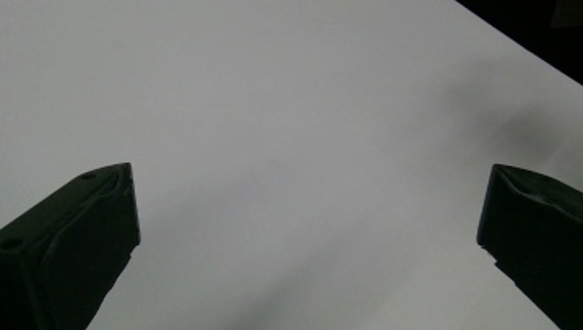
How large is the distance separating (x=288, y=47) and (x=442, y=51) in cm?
17.7

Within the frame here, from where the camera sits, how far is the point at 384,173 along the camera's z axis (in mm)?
236

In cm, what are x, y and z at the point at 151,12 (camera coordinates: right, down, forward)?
(-10.9, -11.9, 27.3)

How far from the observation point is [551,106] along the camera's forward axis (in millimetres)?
364

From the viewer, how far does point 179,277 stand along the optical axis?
6.24 inches

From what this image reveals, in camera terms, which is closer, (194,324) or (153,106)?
(194,324)

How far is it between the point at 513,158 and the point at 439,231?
0.124 meters

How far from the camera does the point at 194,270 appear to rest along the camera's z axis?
16.2 cm

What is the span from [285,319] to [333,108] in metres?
0.156

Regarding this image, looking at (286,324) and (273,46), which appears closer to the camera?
(286,324)

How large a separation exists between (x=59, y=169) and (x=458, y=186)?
0.809 feet

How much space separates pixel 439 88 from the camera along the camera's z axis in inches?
12.63

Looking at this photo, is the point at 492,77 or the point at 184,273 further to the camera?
the point at 492,77

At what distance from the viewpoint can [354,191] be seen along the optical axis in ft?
0.721

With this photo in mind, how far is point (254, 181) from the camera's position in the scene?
203mm

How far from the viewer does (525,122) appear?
1.079 ft

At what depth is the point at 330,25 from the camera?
33.6 centimetres

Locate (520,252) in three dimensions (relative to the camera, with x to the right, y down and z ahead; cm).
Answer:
(5.1, 2.0, 7.9)

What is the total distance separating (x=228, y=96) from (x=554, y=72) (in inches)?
15.79

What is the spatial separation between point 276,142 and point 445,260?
0.407 ft

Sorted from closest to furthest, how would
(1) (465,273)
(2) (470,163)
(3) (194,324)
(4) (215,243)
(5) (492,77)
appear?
1. (3) (194,324)
2. (4) (215,243)
3. (1) (465,273)
4. (2) (470,163)
5. (5) (492,77)

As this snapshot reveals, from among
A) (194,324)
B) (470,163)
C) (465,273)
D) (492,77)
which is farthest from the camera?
(492,77)

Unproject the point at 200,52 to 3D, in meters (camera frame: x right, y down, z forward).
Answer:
(-0.067, -0.082, 0.259)
